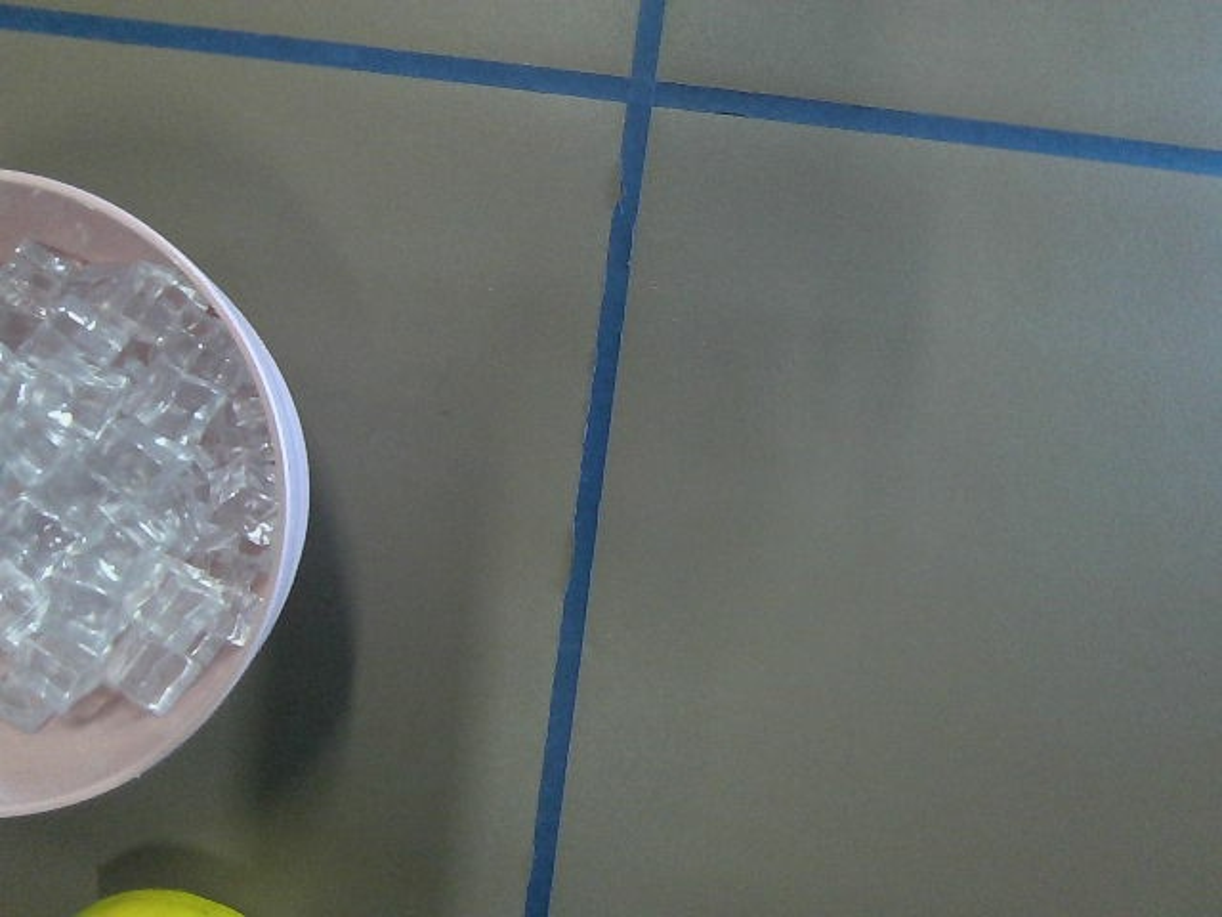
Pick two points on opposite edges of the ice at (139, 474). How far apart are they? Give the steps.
Actual span ≈ 15.8 cm
Edges: (139, 262), (139, 703)
Span in the image = 703 - 262 = 441 px
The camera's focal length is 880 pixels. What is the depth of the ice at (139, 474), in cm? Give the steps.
Depth = focal length · actual span / span in the image = 880 · 15.8 / 441 = 31.5 cm
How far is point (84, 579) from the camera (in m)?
0.31
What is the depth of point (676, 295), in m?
0.36
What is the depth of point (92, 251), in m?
0.31
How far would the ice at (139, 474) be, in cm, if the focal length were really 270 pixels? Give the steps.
Depth = focal length · actual span / span in the image = 270 · 15.8 / 441 = 9.7 cm
